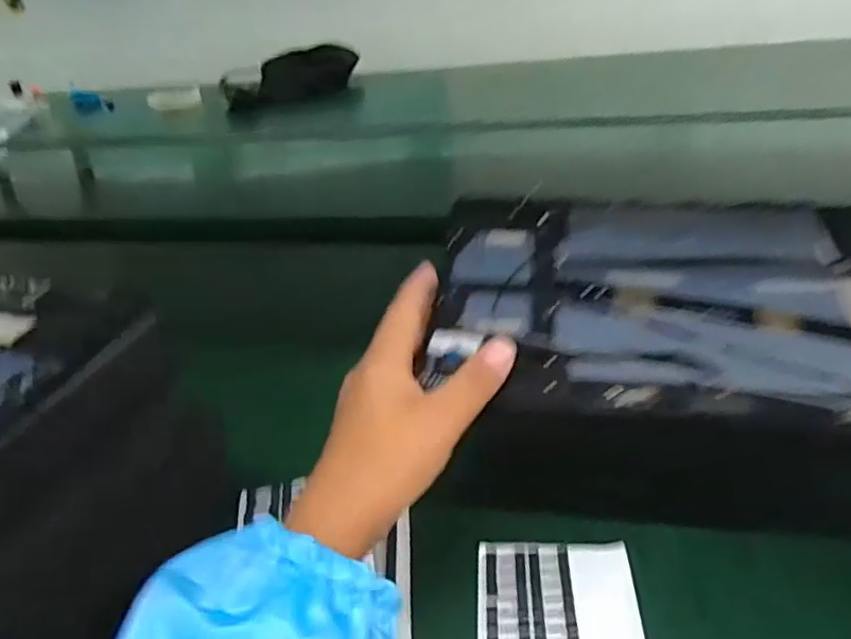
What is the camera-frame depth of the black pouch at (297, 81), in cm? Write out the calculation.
Edge pixels: (220, 89), (359, 60)
Real size across the view: about 26.5 cm
Size in pixels = sqrt((359 - 220)^2 + (89 - 60)^2) = 142 px
Focal length: about 600 px
Depth = focal length * real size / size in pixels = 600 * 26.5 / 142 = 112.0 cm
